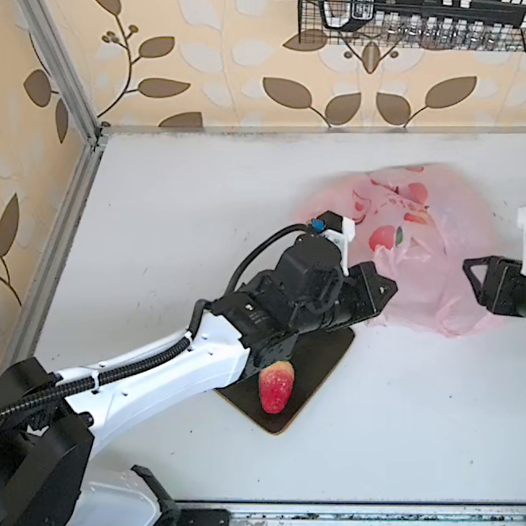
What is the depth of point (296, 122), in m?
1.251
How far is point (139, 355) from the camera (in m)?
0.512
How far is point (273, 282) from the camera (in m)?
0.640
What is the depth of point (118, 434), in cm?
48.3
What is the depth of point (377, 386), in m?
0.897
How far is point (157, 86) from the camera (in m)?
1.186
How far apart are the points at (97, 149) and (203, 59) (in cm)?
31.5
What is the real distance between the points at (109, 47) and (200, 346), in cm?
76.3
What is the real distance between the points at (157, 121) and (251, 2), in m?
0.378
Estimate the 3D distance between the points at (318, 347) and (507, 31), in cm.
56.2
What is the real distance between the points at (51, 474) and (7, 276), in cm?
67.0
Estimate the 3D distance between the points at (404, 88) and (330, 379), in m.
0.599
